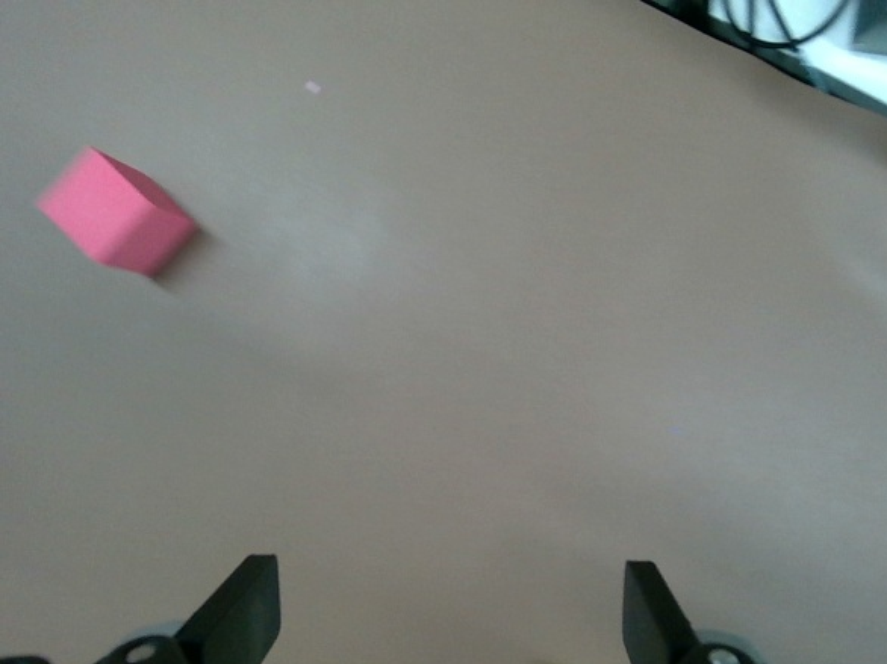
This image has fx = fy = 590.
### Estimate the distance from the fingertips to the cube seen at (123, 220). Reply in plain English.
Straight-line range from the fingertips to the cube seen at (123, 220): 39.9 cm.

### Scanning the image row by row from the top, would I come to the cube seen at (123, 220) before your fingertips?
Yes.

